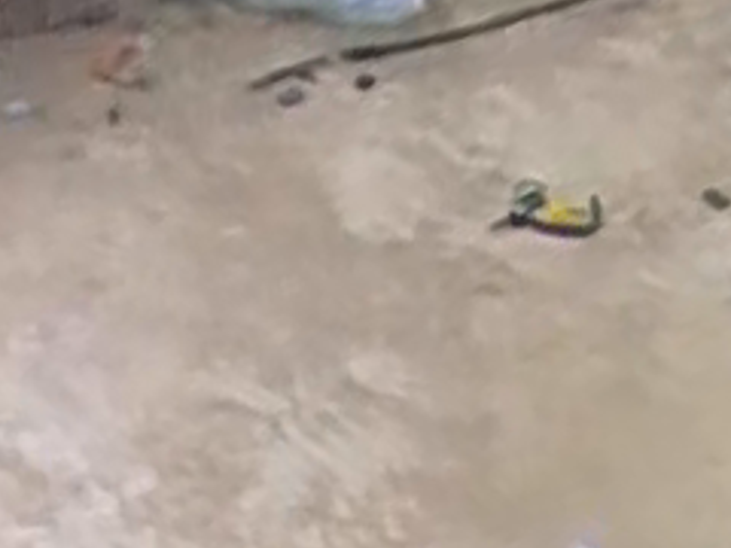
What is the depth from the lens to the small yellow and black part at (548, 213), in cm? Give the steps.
Edges: (503, 211), (604, 222)
Actual span across the view ~ 6.1 cm
Span in pixels = sqrt((604 - 503)**2 + (222 - 211)**2) = 102 px
Focal length ~ 1760 px
Distance from the camera = focal length * actual span / span in pixels = 1760 * 6.1 / 102 = 105.3 cm
